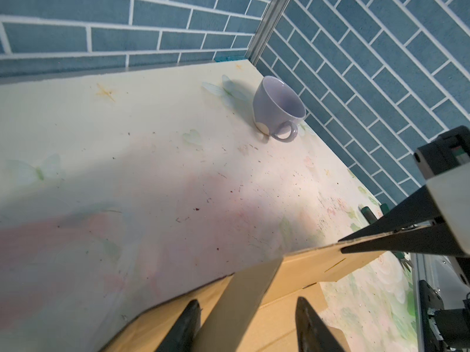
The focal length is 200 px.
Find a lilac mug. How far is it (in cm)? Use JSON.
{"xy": [280, 113], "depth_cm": 39.4}
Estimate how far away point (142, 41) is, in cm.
35.8
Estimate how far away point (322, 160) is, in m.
0.547
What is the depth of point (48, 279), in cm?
17.5
